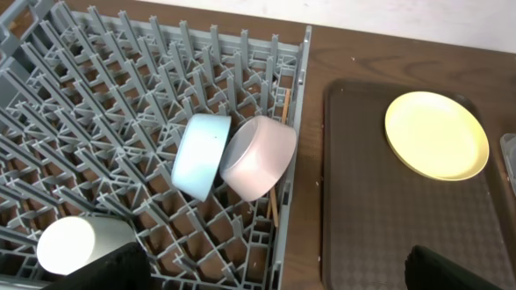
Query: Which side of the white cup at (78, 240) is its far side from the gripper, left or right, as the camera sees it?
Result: left
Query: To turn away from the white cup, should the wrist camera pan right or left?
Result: right
